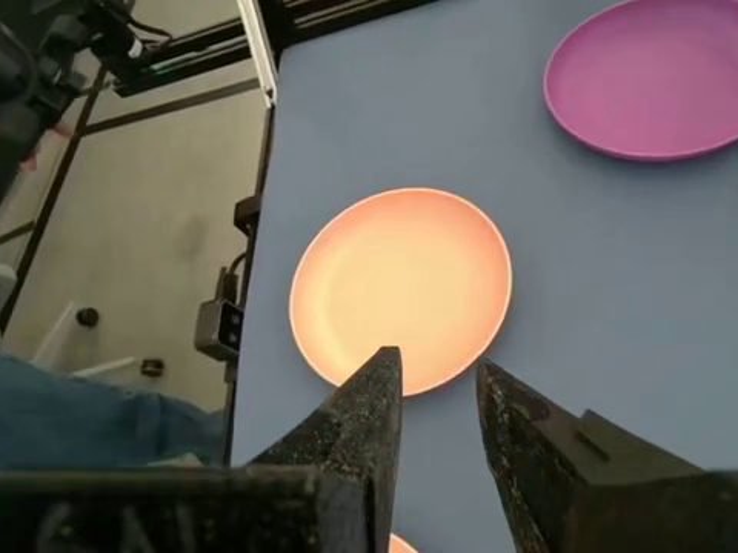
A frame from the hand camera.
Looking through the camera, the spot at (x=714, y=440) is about 31 centimeters away.
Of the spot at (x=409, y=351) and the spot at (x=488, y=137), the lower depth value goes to the spot at (x=409, y=351).
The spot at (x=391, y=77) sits 57 centimeters from the camera.
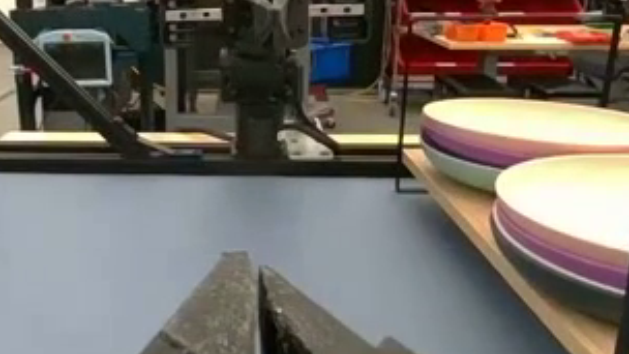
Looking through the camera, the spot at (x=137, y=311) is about 46 centimeters away.
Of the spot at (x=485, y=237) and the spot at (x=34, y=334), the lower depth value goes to the spot at (x=34, y=334).
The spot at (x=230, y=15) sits 56 centimeters from the camera.
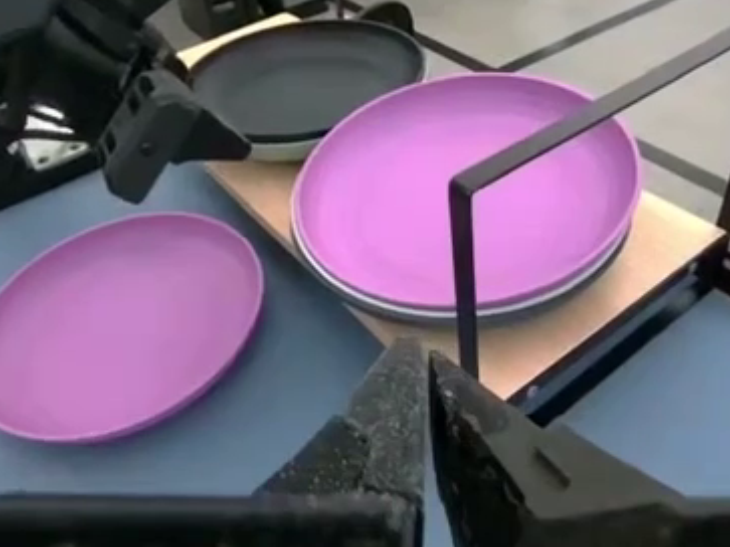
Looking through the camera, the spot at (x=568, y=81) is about 221 centimeters away.
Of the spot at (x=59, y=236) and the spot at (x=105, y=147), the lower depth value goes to the spot at (x=105, y=147).
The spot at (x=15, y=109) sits 30 centimeters from the camera.
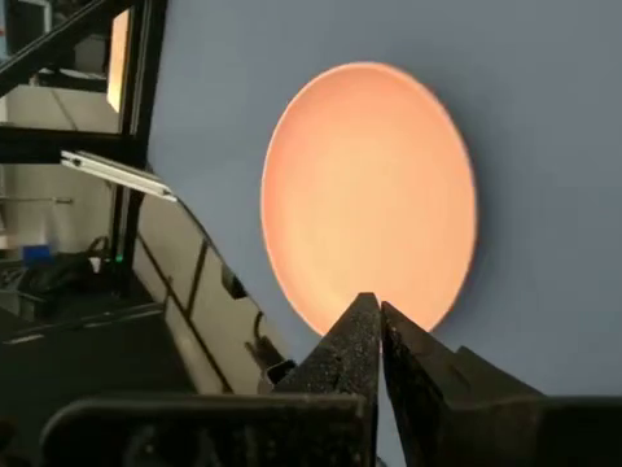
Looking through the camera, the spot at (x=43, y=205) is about 411 centimeters away.
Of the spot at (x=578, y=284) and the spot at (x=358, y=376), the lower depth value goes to the spot at (x=358, y=376).
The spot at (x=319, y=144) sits 32 centimeters from the camera.
